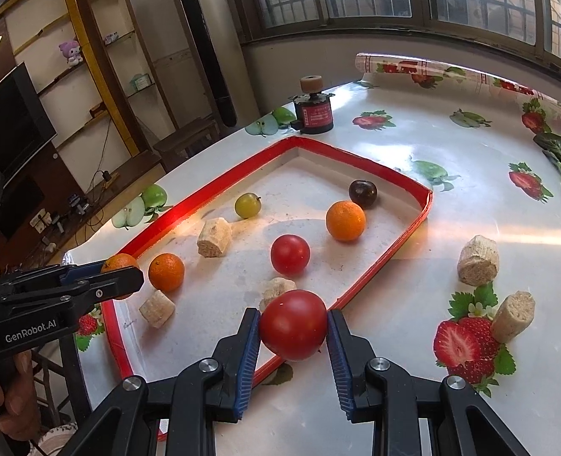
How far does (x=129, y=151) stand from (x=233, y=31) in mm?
1221

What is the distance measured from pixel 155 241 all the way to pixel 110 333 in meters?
0.122

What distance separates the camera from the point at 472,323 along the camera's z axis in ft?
0.475

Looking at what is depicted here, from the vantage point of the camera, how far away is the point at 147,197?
13.57 inches

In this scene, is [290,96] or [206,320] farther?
[290,96]

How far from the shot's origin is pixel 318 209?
10.31 inches

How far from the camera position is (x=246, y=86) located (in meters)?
1.804

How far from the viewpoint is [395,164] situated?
0.971 ft

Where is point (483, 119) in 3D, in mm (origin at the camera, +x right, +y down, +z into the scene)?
(382, -219, 353)

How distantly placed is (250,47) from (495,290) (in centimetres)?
221.2

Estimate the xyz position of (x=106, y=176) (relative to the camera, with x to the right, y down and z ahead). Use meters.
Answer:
(-1.254, -0.392, 1.546)

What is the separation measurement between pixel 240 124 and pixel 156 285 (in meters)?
1.955

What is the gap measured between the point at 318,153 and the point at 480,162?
22.7cm

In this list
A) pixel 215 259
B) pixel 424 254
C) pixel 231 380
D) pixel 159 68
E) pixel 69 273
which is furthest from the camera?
pixel 159 68

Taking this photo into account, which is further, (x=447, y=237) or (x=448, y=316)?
(x=447, y=237)

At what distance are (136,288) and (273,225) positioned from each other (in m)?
0.145

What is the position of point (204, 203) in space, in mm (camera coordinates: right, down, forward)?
(-89, -30, 297)

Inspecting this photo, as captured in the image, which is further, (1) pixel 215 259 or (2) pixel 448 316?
(1) pixel 215 259

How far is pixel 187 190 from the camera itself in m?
0.352

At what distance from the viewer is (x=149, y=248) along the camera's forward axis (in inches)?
10.85

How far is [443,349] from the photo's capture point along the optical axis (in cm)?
14.0

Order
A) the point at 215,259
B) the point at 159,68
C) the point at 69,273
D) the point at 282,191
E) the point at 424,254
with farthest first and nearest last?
the point at 159,68, the point at 282,191, the point at 215,259, the point at 424,254, the point at 69,273

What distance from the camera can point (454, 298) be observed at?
0.536 feet
